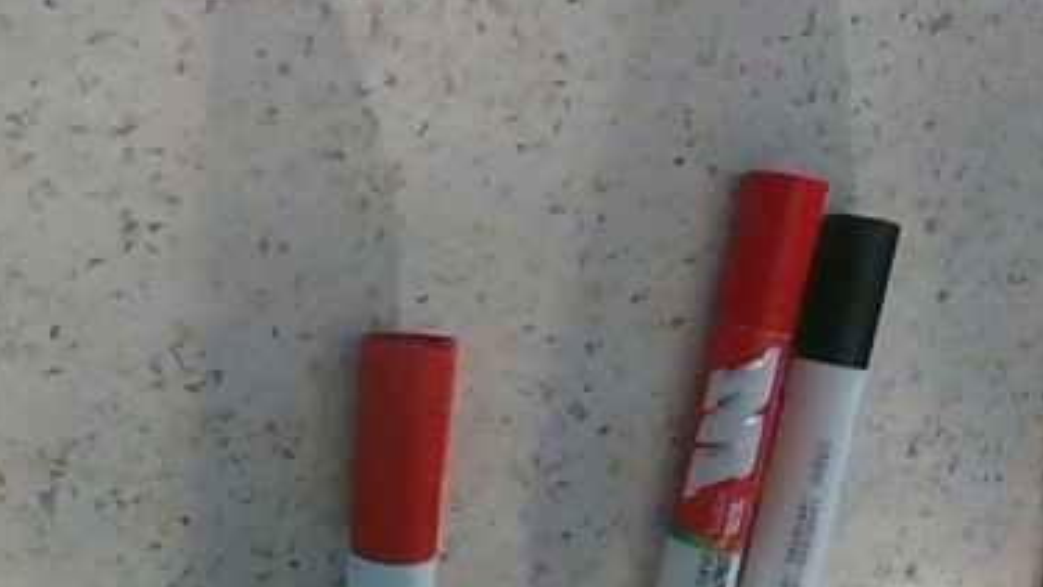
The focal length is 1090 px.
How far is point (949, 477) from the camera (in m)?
0.264
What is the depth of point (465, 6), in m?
0.187
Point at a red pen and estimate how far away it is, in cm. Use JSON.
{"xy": [738, 438], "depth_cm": 21.3}
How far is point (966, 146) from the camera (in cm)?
24.5
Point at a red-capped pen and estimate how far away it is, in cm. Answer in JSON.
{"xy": [401, 454], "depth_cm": 18.2}
